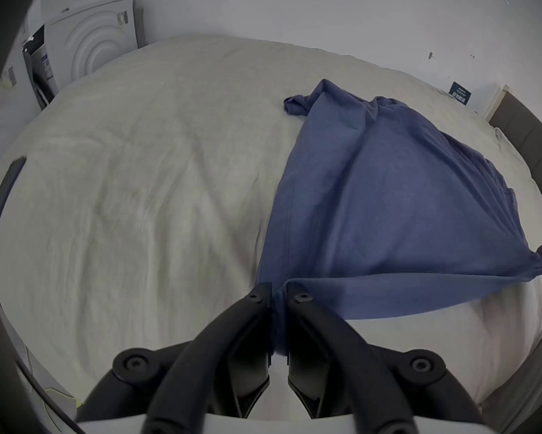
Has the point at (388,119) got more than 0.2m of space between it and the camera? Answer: Yep
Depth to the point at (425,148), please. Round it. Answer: About 0.24m.
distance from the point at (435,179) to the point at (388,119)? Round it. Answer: approx 0.13m
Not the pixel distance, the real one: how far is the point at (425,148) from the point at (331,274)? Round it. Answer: 0.27m or so.
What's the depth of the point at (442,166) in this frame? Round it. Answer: It's 0.23m away.
